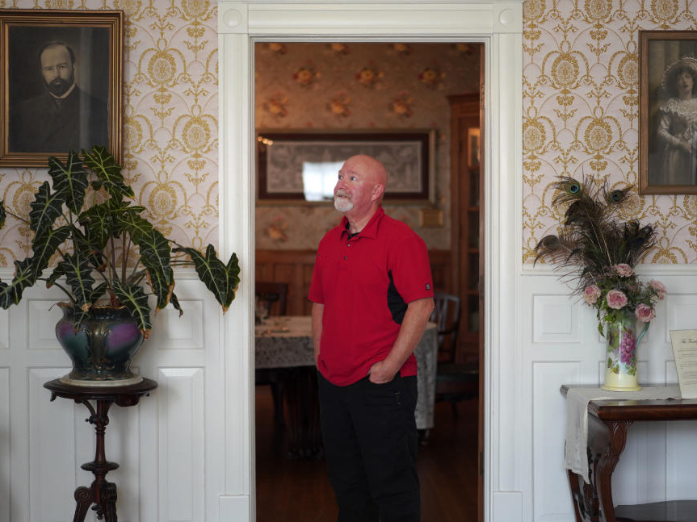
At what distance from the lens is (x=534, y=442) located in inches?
133

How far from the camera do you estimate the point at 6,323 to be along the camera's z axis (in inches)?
133

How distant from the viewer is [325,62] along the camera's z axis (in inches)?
281

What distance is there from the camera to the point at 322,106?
714cm

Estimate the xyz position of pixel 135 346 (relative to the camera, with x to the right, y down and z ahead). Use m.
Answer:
(-0.83, 0.33, 3.07)

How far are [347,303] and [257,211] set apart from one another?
4407 mm

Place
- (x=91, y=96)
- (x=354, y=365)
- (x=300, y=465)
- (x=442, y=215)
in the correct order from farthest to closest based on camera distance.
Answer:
(x=442, y=215) > (x=300, y=465) > (x=91, y=96) > (x=354, y=365)

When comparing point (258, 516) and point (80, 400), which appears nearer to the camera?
point (80, 400)

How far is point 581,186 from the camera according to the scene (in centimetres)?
337

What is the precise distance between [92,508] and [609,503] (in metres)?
2.01

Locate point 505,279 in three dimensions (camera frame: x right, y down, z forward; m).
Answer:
(0.67, 0.08, 3.37)

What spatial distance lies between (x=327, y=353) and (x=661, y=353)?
1.51m

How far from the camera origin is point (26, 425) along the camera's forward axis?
3377mm

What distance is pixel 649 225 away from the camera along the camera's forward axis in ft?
11.1

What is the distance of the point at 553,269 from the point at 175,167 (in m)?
1.68

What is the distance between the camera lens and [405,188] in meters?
7.08

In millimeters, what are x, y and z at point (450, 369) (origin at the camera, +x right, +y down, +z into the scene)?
(715, 760, 5530)

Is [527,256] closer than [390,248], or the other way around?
[390,248]

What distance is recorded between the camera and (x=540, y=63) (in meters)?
3.39

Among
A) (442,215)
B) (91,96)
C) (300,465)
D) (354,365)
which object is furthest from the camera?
(442,215)

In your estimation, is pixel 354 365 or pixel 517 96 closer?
pixel 354 365

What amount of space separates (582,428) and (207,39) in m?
2.24

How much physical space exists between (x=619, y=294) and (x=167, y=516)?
6.89 feet
